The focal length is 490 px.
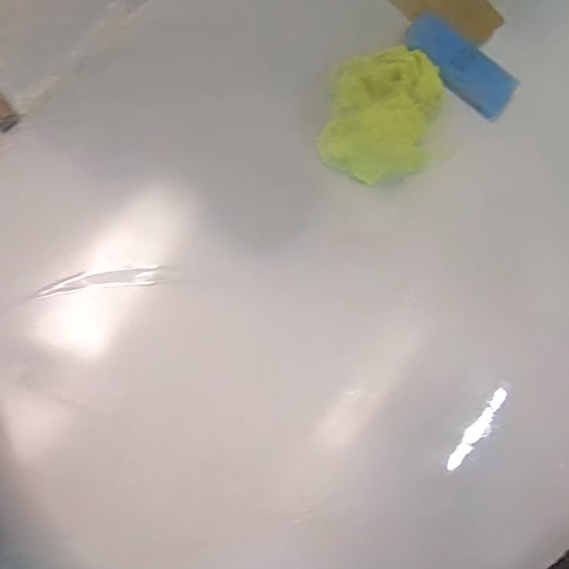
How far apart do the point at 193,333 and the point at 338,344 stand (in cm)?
17.0

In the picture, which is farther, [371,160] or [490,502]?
[490,502]

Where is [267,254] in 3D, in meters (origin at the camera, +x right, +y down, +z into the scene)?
(-0.019, -0.035, 0.568)

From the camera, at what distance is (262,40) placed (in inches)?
21.37

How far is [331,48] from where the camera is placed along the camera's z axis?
0.52 metres

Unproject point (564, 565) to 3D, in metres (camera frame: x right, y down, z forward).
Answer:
(0.670, 0.674, 1.171)

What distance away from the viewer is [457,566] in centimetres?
52.9

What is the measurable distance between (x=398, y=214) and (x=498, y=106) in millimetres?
179

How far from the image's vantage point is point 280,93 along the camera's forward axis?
54.2 cm

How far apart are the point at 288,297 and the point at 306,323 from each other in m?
0.04

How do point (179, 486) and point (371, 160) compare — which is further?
point (179, 486)

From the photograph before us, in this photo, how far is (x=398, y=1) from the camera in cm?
57.6

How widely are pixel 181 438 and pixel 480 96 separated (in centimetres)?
51.8

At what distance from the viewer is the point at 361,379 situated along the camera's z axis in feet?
1.90

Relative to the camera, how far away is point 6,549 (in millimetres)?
429

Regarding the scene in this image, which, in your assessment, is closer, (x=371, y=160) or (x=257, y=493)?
(x=371, y=160)

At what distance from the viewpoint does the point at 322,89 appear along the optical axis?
1.717 feet

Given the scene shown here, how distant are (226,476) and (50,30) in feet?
1.75

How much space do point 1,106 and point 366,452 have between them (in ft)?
1.78

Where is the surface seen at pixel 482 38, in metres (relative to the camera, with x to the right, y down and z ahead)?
(0.242, -0.302, 0.599)

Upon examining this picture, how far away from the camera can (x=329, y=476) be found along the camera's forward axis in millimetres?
573
